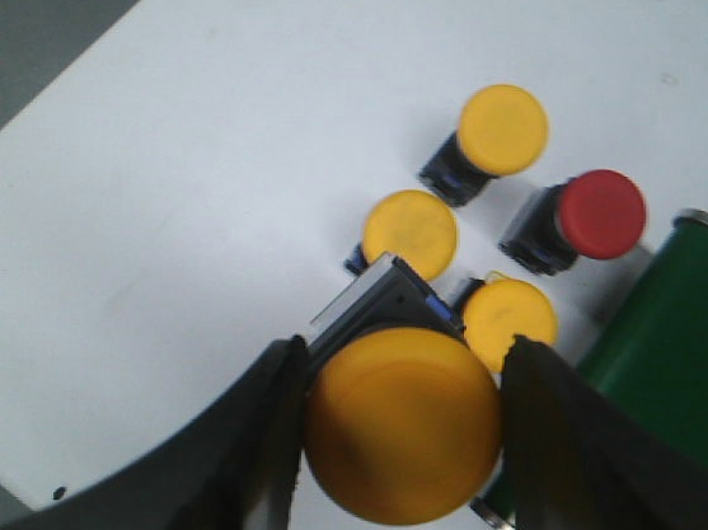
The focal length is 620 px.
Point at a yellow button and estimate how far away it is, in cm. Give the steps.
Location: (502, 134)
Edges: (470, 161), (534, 97)
Span in the image = sqrt((534 - 470)^2 + (161 - 97)^2) = 91 px
True span ≈ 3.8 cm
Depth = focal length * true span / span in the image = 620 * 3.8 / 91 = 25.9 cm
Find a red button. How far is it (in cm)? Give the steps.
Location: (601, 207)
Edges: (601, 170), (601, 258)
Span in the image = 258 - 170 = 88 px
True span ≈ 3.7 cm
Depth = focal length * true span / span in the image = 620 * 3.7 / 88 = 26.1 cm
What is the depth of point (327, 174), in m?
0.319
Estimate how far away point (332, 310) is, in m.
0.162
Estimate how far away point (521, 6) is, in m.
0.347
